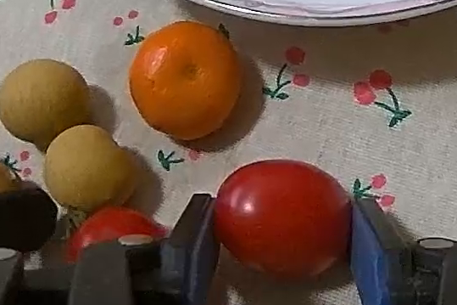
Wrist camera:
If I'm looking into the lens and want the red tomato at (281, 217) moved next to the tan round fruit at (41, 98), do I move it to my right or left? Right
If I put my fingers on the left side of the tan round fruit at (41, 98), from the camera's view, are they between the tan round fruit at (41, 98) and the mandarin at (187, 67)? No
